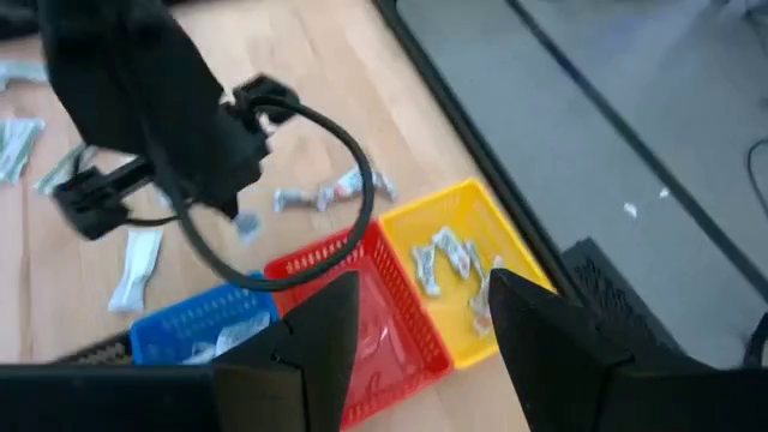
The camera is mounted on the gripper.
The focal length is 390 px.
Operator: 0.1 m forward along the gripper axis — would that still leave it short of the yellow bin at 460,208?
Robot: Yes.
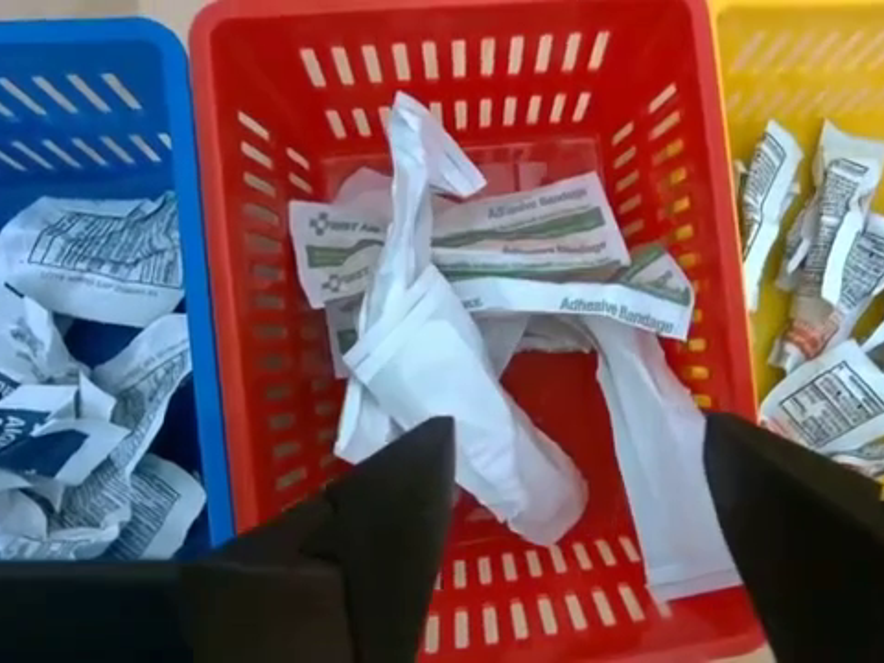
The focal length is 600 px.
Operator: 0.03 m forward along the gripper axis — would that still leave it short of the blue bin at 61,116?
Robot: Yes.
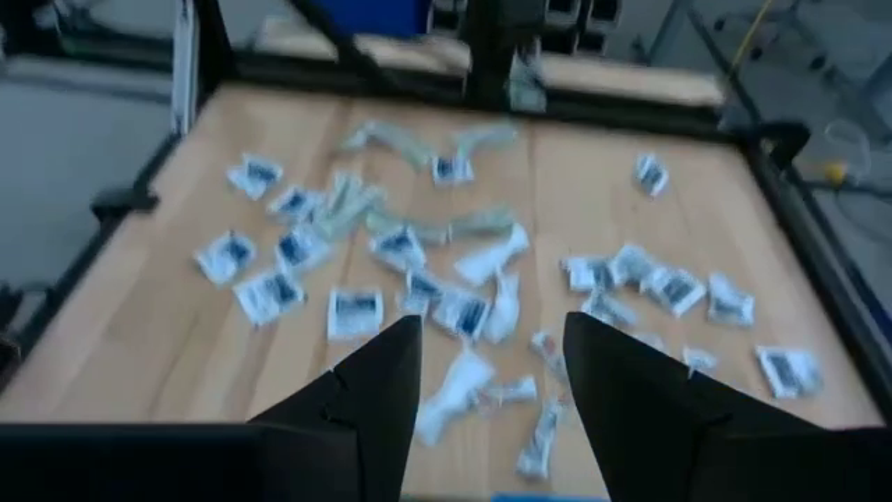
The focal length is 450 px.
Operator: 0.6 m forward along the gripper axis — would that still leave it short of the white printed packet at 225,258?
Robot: No.
